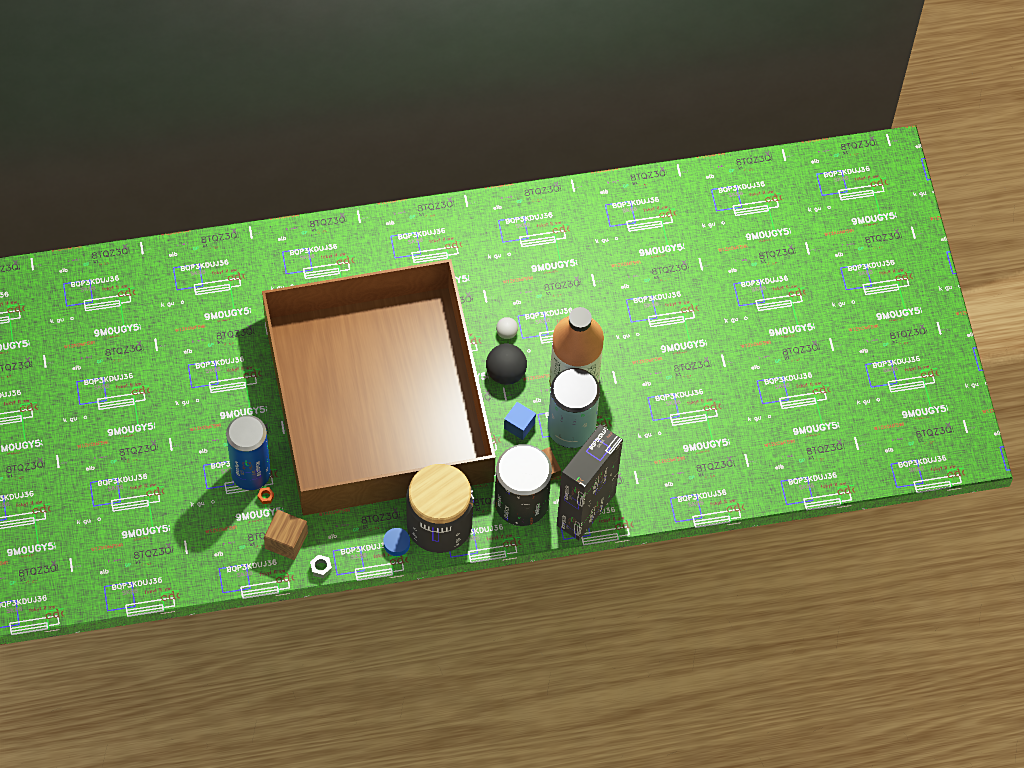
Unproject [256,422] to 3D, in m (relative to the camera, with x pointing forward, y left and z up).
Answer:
(4.165, 0.337, -0.051)

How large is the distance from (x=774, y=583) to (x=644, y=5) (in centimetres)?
121.4

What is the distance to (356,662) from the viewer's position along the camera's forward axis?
16.643ft

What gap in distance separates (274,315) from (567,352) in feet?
1.435

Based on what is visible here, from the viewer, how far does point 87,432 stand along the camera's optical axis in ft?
14.105

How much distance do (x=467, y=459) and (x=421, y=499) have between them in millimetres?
99

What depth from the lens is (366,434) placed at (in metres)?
4.306

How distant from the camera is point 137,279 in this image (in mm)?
4405

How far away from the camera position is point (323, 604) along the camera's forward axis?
5115mm

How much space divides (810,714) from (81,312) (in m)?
1.416

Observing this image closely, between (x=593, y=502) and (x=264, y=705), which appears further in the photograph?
(x=264, y=705)

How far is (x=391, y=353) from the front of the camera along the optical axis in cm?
436.1

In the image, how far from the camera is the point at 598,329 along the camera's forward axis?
4224 millimetres

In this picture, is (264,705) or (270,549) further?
(264,705)

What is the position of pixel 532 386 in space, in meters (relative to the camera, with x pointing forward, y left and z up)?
(4.348, -0.028, -0.003)

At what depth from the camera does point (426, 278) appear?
14.337 feet
